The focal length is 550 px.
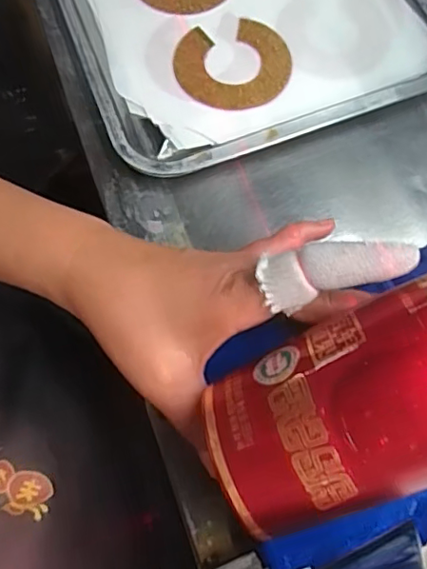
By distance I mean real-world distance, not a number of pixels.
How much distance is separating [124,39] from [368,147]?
0.642ft

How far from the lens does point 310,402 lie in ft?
0.728

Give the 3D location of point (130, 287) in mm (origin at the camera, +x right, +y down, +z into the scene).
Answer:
(-37, 1, 264)

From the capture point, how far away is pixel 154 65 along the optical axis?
1.296 feet

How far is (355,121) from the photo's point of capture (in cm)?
38.4

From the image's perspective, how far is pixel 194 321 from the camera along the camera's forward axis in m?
0.262

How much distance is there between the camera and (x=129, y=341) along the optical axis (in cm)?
26.6

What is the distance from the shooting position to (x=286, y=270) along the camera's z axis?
0.800 ft

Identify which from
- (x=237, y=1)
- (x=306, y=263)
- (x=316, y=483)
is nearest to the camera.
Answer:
(x=316, y=483)

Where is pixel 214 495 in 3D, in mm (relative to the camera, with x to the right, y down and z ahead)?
(2, 110, 301)

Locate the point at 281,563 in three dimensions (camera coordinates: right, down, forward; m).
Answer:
(0.033, 0.131, 0.267)

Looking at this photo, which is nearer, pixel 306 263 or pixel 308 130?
pixel 306 263

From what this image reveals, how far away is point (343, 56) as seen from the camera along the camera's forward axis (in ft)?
1.296

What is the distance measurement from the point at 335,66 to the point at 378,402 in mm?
275

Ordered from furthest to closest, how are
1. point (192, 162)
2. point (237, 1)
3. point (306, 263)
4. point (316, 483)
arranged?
point (237, 1)
point (192, 162)
point (306, 263)
point (316, 483)

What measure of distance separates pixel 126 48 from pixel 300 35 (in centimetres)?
12.9

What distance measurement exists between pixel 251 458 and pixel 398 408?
0.234ft

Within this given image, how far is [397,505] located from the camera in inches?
10.38

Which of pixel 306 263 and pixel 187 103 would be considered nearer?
pixel 306 263

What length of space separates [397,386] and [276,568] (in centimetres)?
11.6

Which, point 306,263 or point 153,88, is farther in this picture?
point 153,88

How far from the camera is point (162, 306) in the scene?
0.862ft

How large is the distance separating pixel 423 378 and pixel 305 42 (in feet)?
0.953
